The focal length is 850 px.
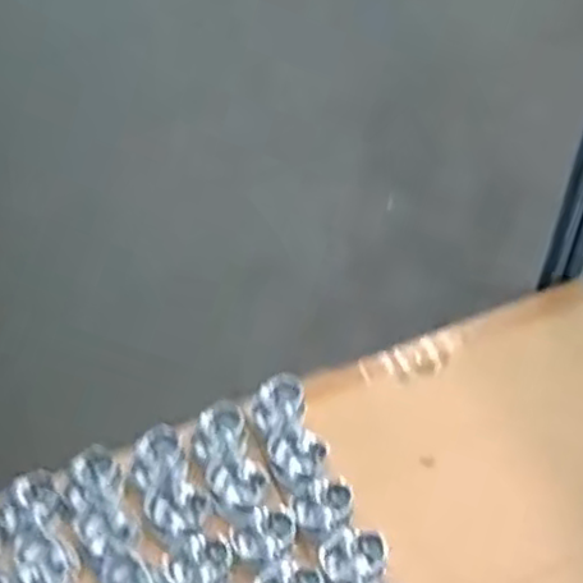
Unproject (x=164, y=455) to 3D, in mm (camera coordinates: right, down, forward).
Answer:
(-170, 221, 1139)

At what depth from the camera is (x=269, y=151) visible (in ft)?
6.832

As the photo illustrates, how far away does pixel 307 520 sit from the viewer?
1058 mm

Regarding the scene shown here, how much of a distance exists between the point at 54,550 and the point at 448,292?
1125mm

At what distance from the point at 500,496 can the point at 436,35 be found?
173.6 cm

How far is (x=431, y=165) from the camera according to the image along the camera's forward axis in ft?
6.724

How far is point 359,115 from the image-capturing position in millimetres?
2122

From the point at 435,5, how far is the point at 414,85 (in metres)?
0.525

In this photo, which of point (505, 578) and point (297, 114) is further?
point (297, 114)

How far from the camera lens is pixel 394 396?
4.008 feet

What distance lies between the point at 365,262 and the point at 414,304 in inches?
6.34

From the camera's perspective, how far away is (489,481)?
108.2 centimetres

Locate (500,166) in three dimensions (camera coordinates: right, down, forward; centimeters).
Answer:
(49.6, -29.5, 199.9)

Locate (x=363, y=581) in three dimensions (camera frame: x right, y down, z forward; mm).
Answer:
(87, 349, 1003)

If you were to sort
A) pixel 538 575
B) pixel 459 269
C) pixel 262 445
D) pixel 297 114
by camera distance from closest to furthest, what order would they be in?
pixel 538 575 → pixel 262 445 → pixel 459 269 → pixel 297 114

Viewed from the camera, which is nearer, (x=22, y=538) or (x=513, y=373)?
(x=22, y=538)

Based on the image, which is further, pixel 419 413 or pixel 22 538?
pixel 419 413

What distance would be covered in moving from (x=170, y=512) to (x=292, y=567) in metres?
0.178

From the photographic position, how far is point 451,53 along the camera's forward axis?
237.8 cm

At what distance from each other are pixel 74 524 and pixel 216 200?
1.100 m

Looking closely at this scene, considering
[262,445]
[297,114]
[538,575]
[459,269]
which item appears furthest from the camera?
[297,114]

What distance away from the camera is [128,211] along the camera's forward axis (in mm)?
1995

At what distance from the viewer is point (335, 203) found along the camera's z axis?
80.86 inches
